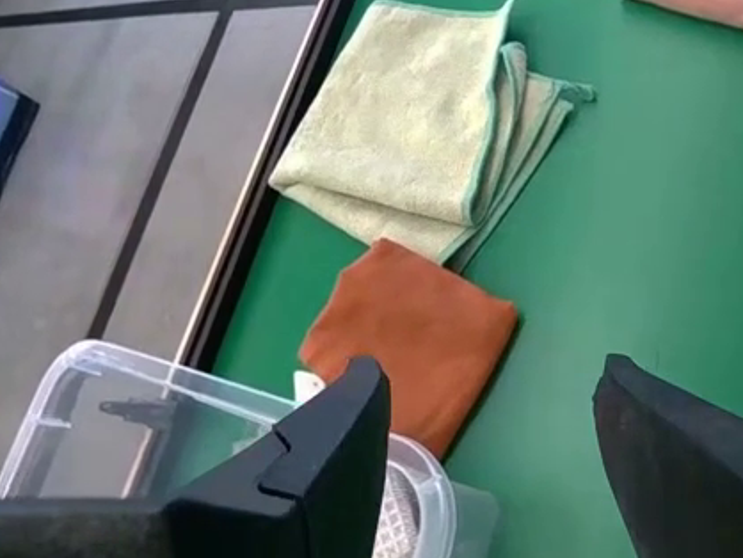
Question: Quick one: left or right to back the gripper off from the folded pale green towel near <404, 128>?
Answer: right

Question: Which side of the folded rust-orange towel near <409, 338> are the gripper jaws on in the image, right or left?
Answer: right

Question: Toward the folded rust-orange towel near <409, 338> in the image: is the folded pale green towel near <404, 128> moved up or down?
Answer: down

